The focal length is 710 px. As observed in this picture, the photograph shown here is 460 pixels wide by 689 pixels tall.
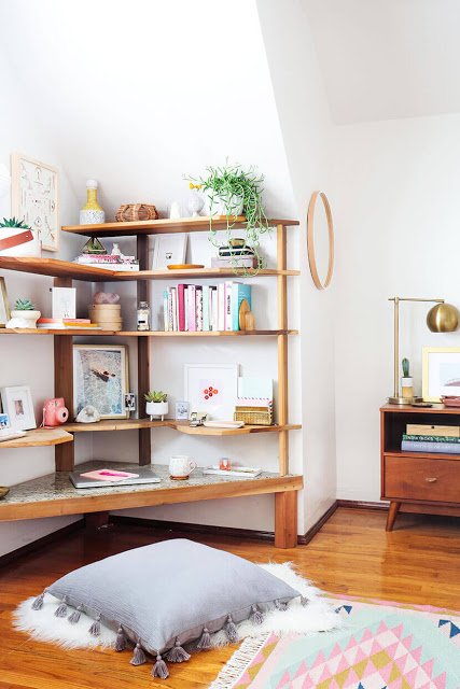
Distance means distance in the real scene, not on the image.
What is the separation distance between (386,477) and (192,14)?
2.44 meters

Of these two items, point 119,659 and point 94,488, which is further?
point 94,488

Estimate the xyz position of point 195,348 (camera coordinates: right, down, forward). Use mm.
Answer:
(-183, 20, 3746)

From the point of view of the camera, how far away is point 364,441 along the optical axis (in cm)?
423

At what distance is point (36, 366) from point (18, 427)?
0.36 meters

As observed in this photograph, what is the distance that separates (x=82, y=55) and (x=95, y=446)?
6.71ft

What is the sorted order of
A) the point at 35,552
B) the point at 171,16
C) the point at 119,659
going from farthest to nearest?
1. the point at 35,552
2. the point at 171,16
3. the point at 119,659

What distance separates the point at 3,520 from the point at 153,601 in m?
0.87

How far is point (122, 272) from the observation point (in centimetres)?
361

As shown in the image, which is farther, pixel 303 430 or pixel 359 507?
pixel 359 507

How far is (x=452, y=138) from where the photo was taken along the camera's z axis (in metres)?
4.03

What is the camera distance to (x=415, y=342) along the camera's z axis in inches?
161

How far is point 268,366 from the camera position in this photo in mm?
3602

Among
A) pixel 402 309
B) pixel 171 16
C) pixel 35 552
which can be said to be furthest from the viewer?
pixel 402 309

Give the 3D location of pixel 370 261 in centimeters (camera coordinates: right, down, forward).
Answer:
(84, -50, 422)

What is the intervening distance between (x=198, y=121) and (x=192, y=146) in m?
0.16

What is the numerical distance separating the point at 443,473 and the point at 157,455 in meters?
1.51

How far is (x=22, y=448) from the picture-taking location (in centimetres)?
339

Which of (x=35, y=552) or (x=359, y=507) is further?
(x=359, y=507)

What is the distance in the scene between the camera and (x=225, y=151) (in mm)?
3340

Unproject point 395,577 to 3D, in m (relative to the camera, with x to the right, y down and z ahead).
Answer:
(0.71, 1.00, 3.04)

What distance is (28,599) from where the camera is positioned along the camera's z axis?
283cm

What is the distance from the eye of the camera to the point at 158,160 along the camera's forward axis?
3508mm
